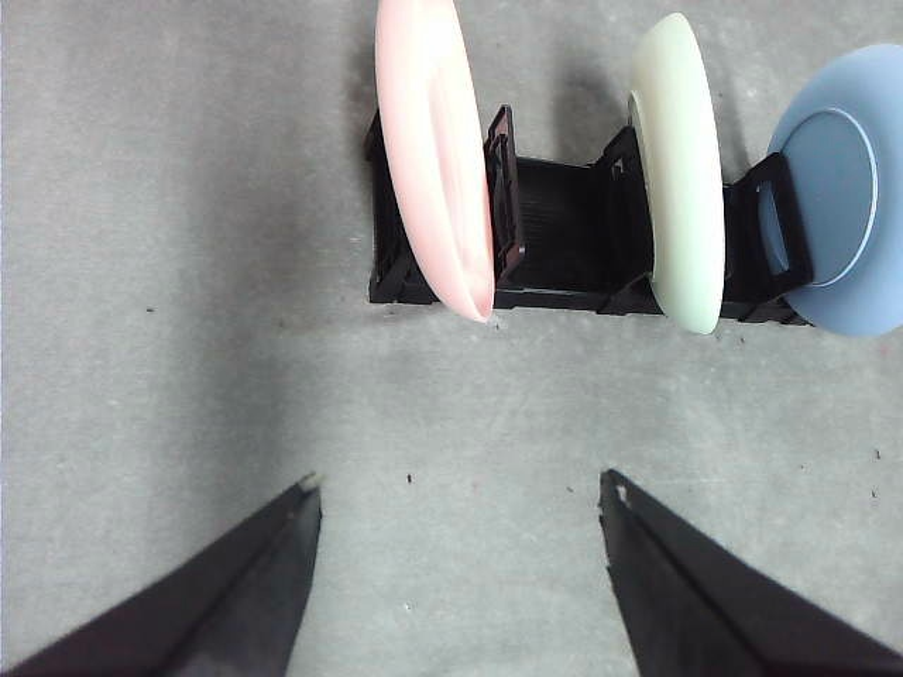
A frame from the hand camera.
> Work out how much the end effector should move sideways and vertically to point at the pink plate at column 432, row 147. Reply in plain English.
To point right at the pink plate at column 432, row 147, I need to shift 1.4 cm left and 5.2 cm up.
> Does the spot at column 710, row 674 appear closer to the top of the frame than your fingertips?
No.
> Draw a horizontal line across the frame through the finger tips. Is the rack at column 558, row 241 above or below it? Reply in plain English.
In the frame, the rack at column 558, row 241 is above the finger tips.
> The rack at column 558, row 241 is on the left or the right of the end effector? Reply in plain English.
In the photo, the rack at column 558, row 241 is found to the right of the gripper.
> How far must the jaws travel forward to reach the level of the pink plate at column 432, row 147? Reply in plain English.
Ignoring sideways offset, the pink plate at column 432, row 147 is ahead of the fingertips along the tool axis by 18.6 cm.
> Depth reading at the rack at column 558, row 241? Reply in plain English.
The depth at the rack at column 558, row 241 is 46.8 cm.
